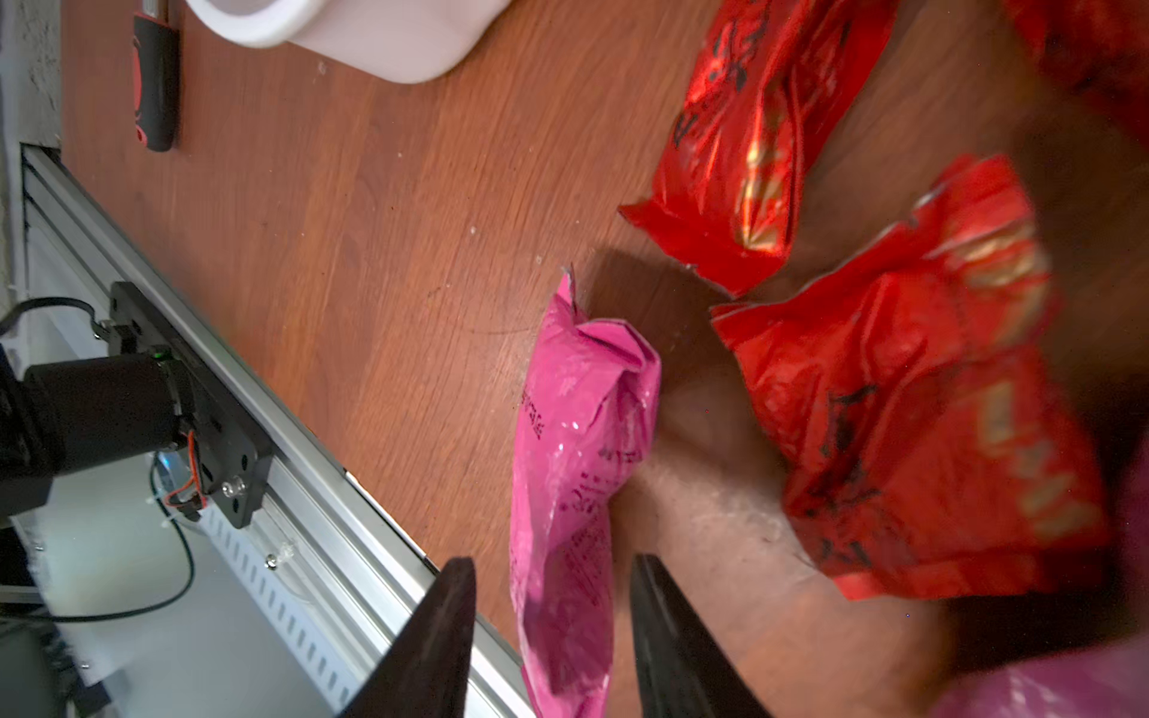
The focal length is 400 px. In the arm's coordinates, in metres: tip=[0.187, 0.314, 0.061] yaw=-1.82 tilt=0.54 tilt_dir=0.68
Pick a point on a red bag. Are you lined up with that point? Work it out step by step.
Red bag: at (947, 495)
Spot straight below the gripper: (579, 554)
Offset right in the image ≈ 0.076 m
Offset up in the image ≈ 0.025 m
Image right, in the arm's axes = (cos(yaw), sin(yaw)) = (cos(-1.82), sin(-1.82)) = (-0.247, -0.969)
Image up, in the arm's axes = (-sin(yaw), cos(yaw)) = (0.969, -0.247)
Move = offset right × image right + offset up × image up = 0.076 × (-0.247, -0.969) + 0.025 × (0.969, -0.247) = (0.005, -0.080) m
New position = tip + move = (0.187, 0.314) + (0.005, -0.080) = (0.192, 0.234) m
Distance to move = √(0.005² + (-0.080)²) = 0.080 m
Lined up (within 0.02 m)? 0.080 ≥ 0.02, so no
